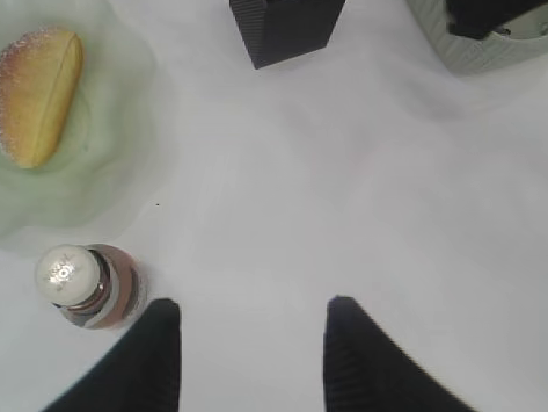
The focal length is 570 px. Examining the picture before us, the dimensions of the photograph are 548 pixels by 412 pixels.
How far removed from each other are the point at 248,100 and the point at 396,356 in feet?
1.420

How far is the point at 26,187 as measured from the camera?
46.3cm

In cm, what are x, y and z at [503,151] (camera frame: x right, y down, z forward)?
(20.5, -4.9, 52.5)

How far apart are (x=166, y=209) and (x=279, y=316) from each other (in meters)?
0.130

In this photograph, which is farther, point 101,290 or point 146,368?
point 101,290

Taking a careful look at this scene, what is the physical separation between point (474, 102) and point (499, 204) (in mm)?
96

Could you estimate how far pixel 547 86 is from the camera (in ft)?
1.786

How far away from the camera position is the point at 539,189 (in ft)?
1.710

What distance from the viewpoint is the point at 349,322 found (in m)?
0.106

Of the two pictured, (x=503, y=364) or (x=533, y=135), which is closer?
(x=503, y=364)

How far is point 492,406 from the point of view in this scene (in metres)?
0.476

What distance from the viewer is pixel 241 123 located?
0.503 metres

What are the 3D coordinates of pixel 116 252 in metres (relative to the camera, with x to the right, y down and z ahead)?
(-0.106, 0.031, 0.381)

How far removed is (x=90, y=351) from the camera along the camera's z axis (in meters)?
0.449

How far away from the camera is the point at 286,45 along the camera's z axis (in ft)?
1.607

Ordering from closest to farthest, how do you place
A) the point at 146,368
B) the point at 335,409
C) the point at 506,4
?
the point at 146,368 → the point at 335,409 → the point at 506,4

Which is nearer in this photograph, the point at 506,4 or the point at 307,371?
the point at 506,4

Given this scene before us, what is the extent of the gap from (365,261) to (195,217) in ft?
0.488

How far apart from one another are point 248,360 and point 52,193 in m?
0.209

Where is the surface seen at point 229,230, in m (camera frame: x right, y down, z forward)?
(-0.037, 0.021, 0.482)

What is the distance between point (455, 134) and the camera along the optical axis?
52.4 centimetres

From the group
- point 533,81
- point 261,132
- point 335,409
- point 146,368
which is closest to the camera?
point 146,368

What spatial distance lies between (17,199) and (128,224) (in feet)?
0.295
